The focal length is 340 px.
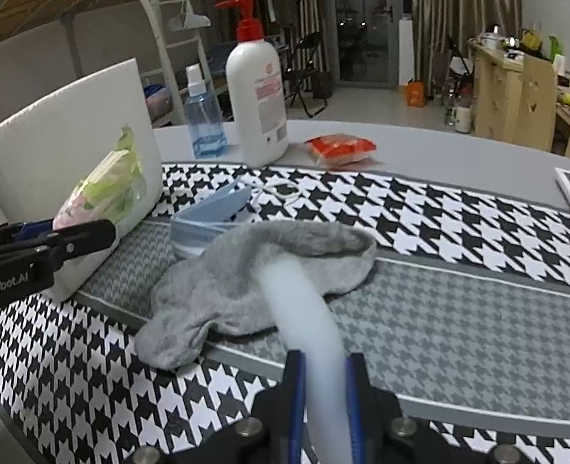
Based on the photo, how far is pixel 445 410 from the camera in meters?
0.137

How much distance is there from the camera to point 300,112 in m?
2.965

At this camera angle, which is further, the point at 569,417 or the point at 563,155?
the point at 563,155

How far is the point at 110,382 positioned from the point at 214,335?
0.077 metres

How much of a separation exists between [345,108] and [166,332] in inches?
120.01

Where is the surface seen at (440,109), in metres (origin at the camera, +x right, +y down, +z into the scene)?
(1.383, -1.169, 2.754)

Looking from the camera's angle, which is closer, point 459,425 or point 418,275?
point 459,425

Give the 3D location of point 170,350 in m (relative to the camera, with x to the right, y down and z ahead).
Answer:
(-0.068, 0.066, 0.182)

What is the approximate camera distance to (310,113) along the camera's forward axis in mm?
2918

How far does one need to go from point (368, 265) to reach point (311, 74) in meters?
3.189

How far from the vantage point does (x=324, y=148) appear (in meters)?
0.358

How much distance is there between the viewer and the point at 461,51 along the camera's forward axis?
2662 mm

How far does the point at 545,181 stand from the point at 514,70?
135.6 centimetres

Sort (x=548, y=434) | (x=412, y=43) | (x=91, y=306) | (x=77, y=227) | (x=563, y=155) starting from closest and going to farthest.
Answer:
(x=548, y=434) → (x=77, y=227) → (x=91, y=306) → (x=563, y=155) → (x=412, y=43)

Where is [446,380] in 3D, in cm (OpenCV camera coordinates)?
(8.4, 7.6, 15.1)

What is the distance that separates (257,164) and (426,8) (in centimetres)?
337.0

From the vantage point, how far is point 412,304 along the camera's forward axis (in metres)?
0.197

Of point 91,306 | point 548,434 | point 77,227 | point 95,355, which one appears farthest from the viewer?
point 91,306

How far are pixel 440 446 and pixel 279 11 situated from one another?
12.002 ft

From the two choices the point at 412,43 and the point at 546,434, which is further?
the point at 412,43

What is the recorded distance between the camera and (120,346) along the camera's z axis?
20.2 cm

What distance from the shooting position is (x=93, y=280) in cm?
26.4

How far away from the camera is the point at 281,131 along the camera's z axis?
38.7cm
